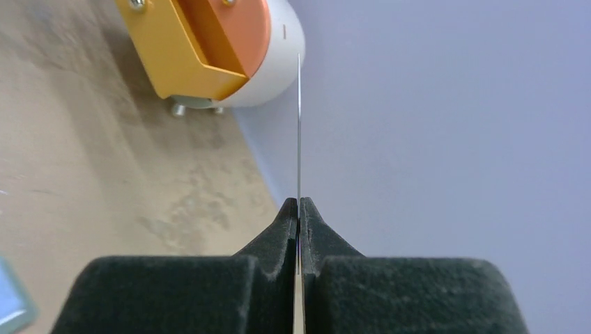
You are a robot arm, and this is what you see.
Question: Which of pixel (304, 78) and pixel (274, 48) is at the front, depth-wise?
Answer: pixel (274, 48)

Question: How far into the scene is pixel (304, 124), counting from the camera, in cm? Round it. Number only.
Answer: 67

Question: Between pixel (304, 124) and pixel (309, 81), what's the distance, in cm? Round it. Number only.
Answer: 9

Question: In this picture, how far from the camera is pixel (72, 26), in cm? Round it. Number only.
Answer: 44

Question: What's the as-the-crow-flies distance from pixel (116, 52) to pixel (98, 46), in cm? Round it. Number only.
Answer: 3

